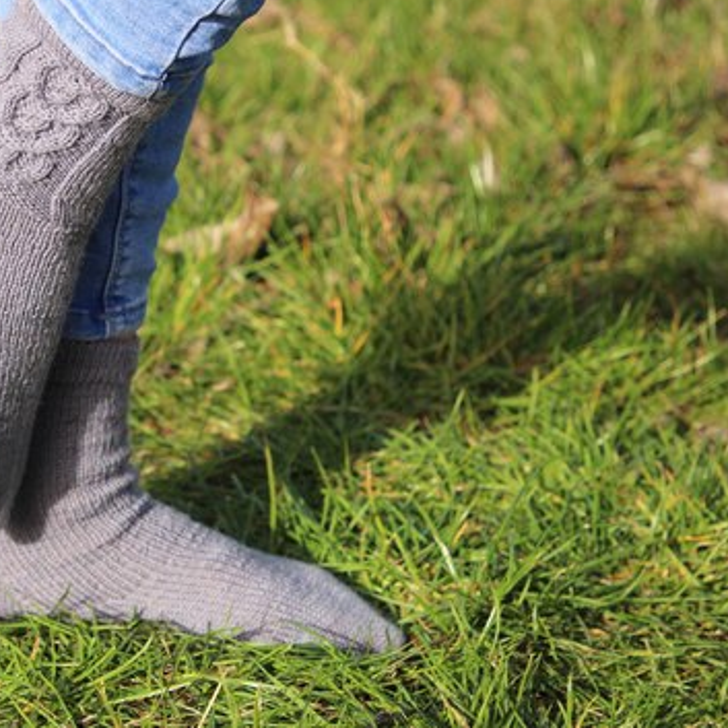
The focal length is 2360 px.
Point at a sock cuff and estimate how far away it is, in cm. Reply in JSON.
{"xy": [46, 36], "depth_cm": 116.6}
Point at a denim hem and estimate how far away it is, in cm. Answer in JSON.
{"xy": [95, 42], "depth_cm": 114.9}
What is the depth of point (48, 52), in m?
1.168
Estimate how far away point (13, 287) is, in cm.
123.2
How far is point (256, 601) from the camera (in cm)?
136.5
